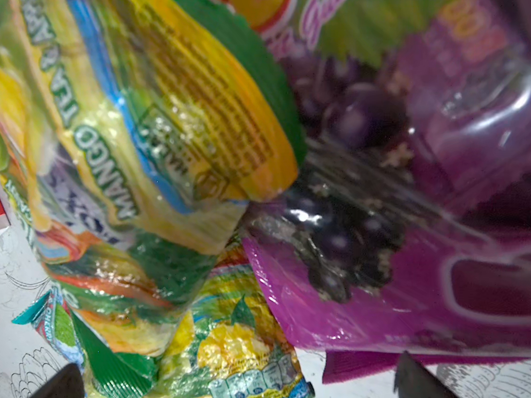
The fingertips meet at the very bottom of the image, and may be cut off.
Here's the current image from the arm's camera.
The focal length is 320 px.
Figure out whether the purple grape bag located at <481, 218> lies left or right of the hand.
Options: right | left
right
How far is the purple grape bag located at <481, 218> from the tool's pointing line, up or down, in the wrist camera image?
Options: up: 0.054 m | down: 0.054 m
up: 0.054 m
